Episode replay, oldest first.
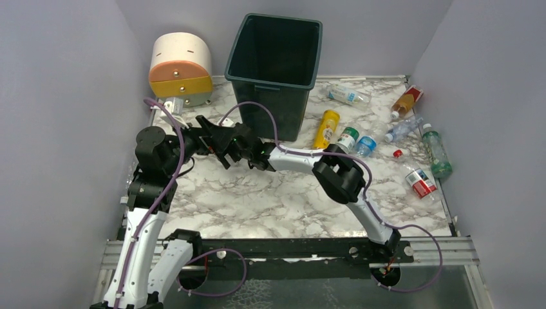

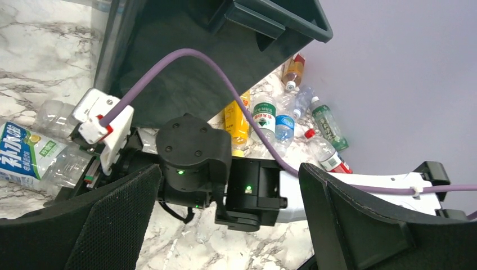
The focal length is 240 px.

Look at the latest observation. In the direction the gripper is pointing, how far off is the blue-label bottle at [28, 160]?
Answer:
0.096 meters.
